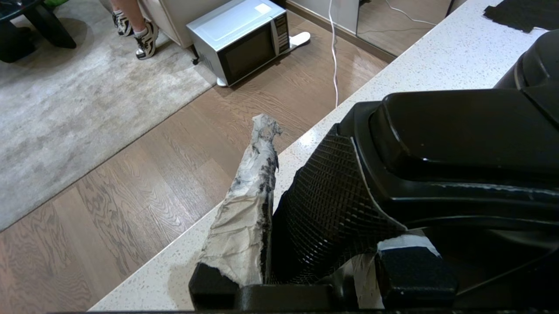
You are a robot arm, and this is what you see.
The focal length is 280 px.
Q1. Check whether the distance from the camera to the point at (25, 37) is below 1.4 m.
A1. Nope

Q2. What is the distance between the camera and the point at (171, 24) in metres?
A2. 1.67

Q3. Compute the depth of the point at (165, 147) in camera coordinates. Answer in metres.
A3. 1.61

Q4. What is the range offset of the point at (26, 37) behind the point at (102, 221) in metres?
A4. 0.87

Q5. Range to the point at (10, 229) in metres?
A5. 1.46

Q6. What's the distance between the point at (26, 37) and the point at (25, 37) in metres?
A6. 0.03

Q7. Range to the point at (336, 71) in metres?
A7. 1.73

